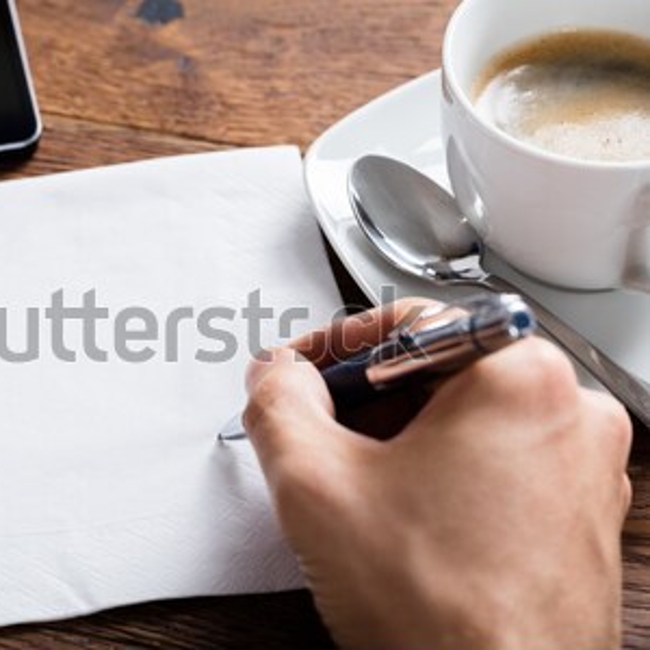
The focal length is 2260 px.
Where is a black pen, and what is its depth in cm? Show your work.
Pixel: (423, 349)
Edges: (219, 436), (527, 306)
Size in pixels = √((527 - 219)² + (436 - 306)²) = 334 px
Real size ≈ 11.5 cm
Distance = focal length × real size / size in pixels = 2260 × 11.5 / 334 = 77.8 cm
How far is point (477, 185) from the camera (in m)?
0.88
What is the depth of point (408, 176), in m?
0.93
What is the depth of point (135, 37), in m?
1.02
